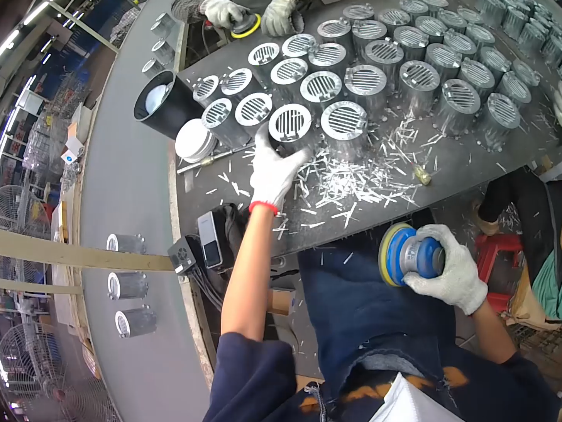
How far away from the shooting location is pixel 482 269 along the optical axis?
79.3cm

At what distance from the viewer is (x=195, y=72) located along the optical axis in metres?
0.784

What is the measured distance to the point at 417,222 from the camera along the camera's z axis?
0.600m

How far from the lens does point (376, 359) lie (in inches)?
11.09

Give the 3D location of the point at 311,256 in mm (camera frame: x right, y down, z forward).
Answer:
(85, 131, 664)

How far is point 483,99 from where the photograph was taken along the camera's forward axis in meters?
0.334

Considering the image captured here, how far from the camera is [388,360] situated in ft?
0.862

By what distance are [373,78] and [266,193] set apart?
32.3 cm

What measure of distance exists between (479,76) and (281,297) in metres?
1.232

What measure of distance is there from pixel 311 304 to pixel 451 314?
0.364 meters

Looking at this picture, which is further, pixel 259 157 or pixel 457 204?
pixel 457 204

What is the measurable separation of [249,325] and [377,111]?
1.606ft

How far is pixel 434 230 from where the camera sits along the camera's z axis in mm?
305

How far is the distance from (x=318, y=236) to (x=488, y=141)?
46.1 centimetres

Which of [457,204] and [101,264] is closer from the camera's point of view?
[101,264]

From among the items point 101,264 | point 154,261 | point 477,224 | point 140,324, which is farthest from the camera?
point 477,224

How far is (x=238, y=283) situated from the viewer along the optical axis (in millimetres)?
367

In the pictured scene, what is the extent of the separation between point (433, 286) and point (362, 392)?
18.4cm

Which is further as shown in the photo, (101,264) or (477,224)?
(477,224)

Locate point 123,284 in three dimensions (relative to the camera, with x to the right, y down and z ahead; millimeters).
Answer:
(-476, 224, 578)

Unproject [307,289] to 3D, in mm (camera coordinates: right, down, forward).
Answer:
(74, 217, 632)

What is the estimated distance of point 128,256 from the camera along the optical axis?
442 millimetres

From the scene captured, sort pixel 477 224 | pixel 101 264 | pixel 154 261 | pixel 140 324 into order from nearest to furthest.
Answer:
pixel 101 264 < pixel 154 261 < pixel 140 324 < pixel 477 224
